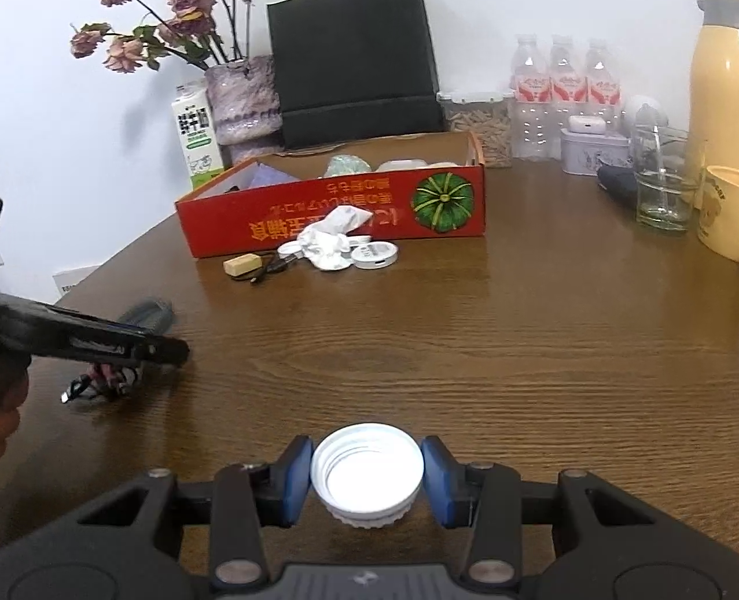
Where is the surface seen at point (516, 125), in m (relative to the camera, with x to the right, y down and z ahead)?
(0.236, -0.287, 0.631)

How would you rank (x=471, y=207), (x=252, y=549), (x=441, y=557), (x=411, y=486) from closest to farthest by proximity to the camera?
(x=252, y=549), (x=411, y=486), (x=441, y=557), (x=471, y=207)

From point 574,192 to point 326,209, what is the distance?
1.065 feet

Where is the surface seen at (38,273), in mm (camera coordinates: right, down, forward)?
(-1144, -126, 1171)

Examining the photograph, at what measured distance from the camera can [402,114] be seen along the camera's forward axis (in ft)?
2.039

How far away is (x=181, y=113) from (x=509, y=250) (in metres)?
0.655

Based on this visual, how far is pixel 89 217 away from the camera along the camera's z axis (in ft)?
3.298

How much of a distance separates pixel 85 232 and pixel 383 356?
115.3 centimetres

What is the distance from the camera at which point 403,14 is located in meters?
0.535

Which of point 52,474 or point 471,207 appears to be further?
point 471,207

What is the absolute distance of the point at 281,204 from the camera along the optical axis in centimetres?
41.9

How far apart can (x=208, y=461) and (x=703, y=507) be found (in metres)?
0.250

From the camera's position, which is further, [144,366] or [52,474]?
[144,366]

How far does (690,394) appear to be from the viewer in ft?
0.627

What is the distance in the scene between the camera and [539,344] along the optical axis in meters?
0.253

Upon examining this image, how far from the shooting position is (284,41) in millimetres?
600

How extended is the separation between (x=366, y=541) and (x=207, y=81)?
754mm

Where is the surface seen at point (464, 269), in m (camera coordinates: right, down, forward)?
(0.079, -0.026, 0.351)

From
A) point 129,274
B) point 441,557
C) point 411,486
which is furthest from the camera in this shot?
point 129,274

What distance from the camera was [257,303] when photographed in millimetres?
354

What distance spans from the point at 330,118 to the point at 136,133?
52.8 cm

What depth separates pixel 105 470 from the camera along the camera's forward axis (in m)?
0.207

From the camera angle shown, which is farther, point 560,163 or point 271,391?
point 560,163
